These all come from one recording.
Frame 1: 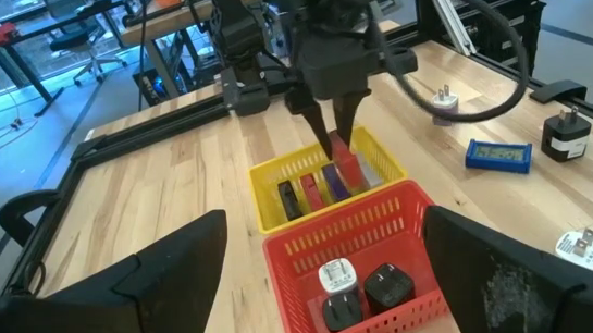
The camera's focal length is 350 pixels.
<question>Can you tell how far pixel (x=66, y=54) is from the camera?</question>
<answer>435.4 cm</answer>
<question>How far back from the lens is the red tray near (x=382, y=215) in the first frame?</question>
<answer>33.9 cm</answer>
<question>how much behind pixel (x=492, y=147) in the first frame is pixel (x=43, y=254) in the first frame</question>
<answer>9.7 cm</answer>
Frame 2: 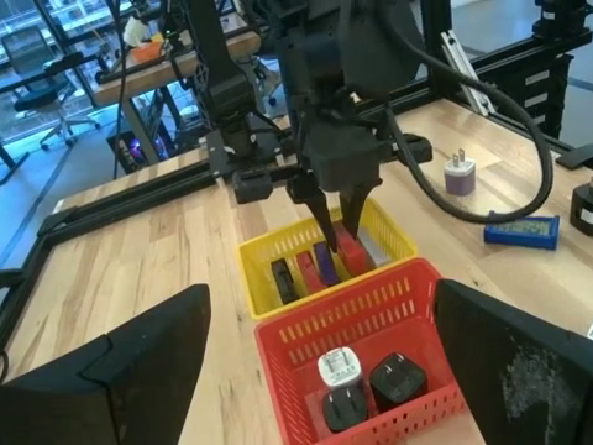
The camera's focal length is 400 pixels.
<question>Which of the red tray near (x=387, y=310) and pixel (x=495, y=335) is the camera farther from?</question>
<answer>the red tray near (x=387, y=310)</answer>
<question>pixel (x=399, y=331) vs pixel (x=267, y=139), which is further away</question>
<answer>pixel (x=267, y=139)</answer>
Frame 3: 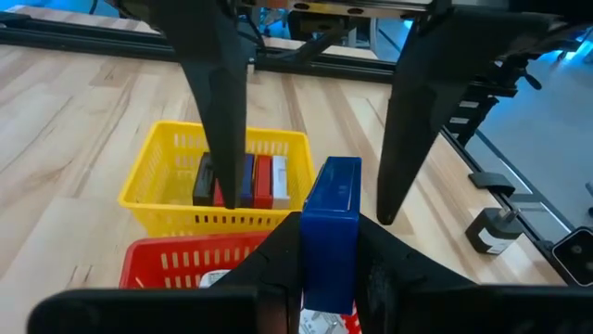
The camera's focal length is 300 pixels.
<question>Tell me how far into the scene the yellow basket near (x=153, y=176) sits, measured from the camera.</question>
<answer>27.0 cm</answer>
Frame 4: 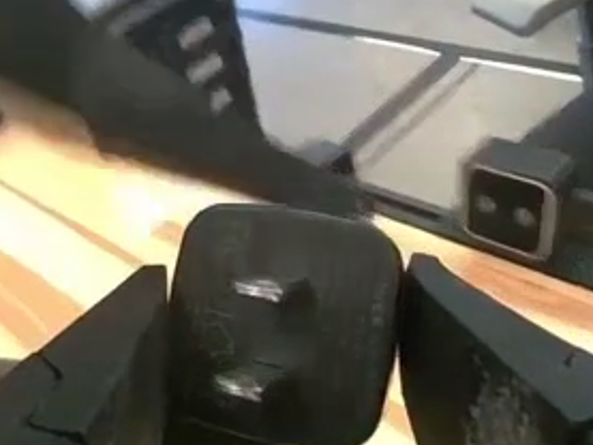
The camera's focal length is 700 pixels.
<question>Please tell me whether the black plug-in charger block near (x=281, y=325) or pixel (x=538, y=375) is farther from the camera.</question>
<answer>the black plug-in charger block near (x=281, y=325)</answer>
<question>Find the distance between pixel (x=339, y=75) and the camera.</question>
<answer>220.9 cm</answer>
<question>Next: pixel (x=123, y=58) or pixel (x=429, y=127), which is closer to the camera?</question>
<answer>pixel (x=123, y=58)</answer>
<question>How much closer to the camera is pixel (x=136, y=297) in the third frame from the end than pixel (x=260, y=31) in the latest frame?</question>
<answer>209.0 cm</answer>
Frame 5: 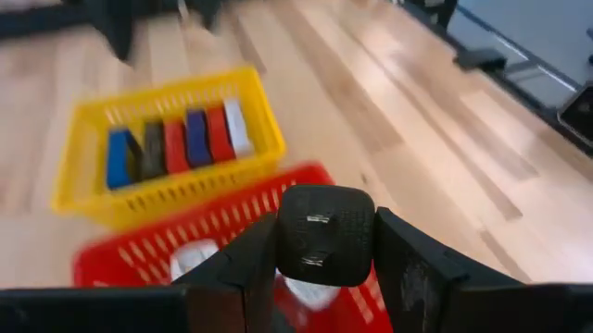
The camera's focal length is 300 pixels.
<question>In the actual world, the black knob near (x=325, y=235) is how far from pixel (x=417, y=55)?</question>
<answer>35.3 cm</answer>
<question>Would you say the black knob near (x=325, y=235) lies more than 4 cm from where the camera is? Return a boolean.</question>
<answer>true</answer>
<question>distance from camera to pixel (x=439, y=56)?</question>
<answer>37.0 cm</answer>
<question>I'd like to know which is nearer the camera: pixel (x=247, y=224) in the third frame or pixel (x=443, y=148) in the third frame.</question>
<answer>pixel (x=247, y=224) in the third frame</answer>
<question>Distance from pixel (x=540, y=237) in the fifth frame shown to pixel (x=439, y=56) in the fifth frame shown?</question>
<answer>24.1 cm</answer>
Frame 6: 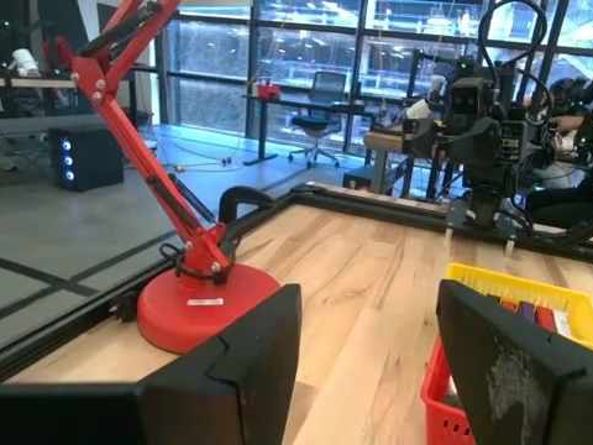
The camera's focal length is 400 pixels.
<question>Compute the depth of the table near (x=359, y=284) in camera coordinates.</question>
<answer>51.5 cm</answer>
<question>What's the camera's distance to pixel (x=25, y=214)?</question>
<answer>294.7 cm</answer>
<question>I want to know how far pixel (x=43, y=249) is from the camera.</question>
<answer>247.9 cm</answer>
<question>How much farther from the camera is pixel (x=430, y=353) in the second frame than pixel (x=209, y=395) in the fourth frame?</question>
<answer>22.6 cm</answer>
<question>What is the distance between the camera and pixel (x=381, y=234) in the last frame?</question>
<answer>69.6 cm</answer>
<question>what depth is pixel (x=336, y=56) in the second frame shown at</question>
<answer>27.4 cm</answer>
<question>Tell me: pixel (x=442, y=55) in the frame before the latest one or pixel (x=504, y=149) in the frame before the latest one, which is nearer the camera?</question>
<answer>pixel (x=504, y=149) in the frame before the latest one</answer>
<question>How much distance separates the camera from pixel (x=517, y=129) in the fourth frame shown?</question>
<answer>183.1 cm</answer>
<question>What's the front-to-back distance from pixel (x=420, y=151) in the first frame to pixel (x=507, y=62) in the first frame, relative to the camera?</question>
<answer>29.1 cm</answer>
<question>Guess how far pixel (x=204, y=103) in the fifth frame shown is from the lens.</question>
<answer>27.4 cm</answer>
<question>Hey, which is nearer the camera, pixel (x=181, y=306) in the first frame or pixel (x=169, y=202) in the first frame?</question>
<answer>pixel (x=181, y=306) in the first frame</answer>
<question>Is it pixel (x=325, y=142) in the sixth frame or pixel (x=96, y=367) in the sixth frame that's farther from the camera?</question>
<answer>pixel (x=325, y=142) in the sixth frame</answer>
